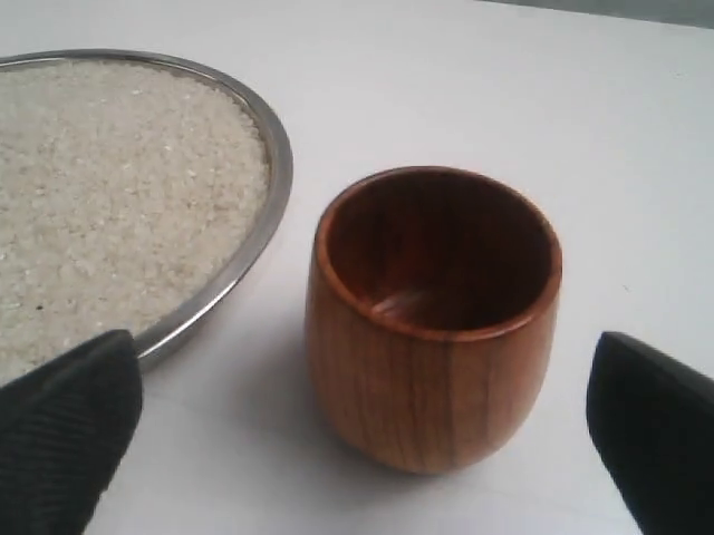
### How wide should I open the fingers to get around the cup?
Roughly 6.5 centimeters.

